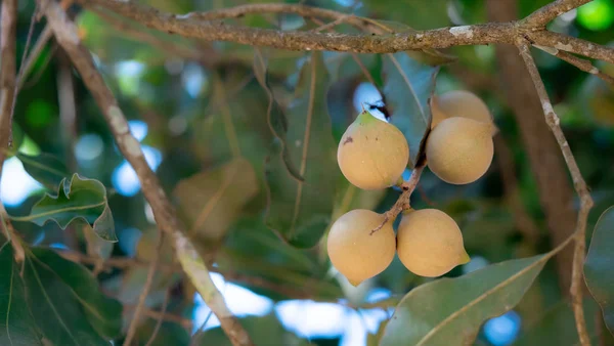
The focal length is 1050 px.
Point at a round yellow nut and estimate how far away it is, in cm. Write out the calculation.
Location: (373, 153)
Edge pixels: (361, 113), (383, 187)
Span in the image = √((383 - 361)² + (187 - 113)²) = 77 px
Real span ≈ 3.1 cm
Distance = focal length × real span / span in the image = 1050 × 3.1 / 77 = 42.3 cm
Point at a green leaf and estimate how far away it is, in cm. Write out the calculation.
Location: (313, 163)
Edge pixels: (297, 245), (317, 52)
Span in the image = √((317 - 297)² + (245 - 52)²) = 194 px
Real span ≈ 9.8 cm
Distance = focal length × real span / span in the image = 1050 × 9.8 / 194 = 53.0 cm
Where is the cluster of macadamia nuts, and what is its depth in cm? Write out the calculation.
Location: (387, 167)
Edge pixels: (352, 284), (469, 93)
Span in the image = √((469 - 352)² + (284 - 93)²) = 224 px
Real span ≈ 9.0 cm
Distance = focal length × real span / span in the image = 1050 × 9.0 / 224 = 42.2 cm
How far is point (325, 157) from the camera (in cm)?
53.6
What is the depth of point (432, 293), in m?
0.466
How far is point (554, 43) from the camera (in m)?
0.403
